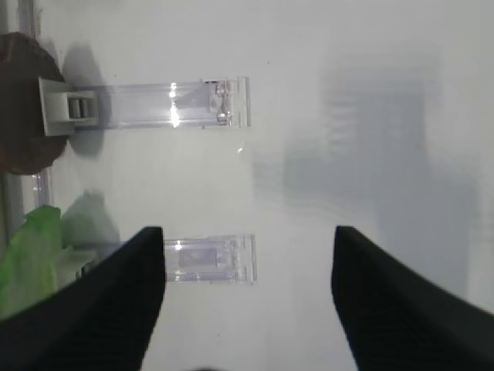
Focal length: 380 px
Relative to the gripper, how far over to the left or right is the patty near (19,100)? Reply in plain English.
Maybe 14.0 cm to the left.
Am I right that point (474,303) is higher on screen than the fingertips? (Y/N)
N.
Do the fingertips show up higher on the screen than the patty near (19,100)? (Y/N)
N.
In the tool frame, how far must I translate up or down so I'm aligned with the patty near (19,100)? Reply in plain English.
The gripper should go 2.4 cm up.
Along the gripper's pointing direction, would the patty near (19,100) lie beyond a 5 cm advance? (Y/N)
Y.
